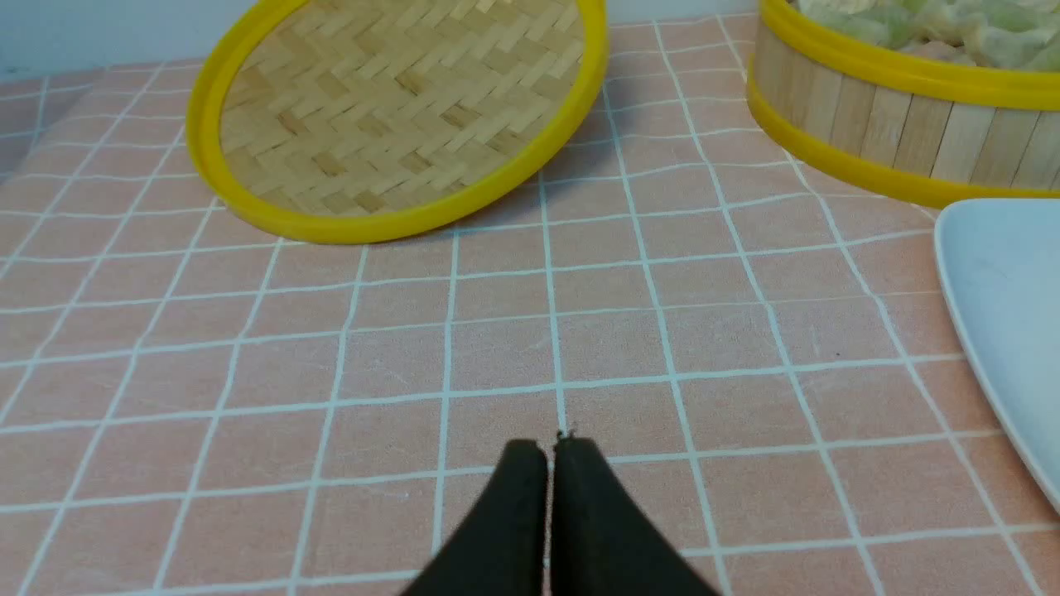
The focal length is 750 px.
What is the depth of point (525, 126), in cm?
41.5
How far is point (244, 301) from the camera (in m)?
0.365
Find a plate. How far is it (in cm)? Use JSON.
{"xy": [1001, 314], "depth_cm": 31.1}
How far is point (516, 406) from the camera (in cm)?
30.4
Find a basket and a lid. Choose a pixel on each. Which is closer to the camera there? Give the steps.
Basket: pixel (895, 124), depth ≈ 37.0 cm
Lid: pixel (398, 116), depth ≈ 45.1 cm
Comparison: 37.0 < 45.1
Closer: basket
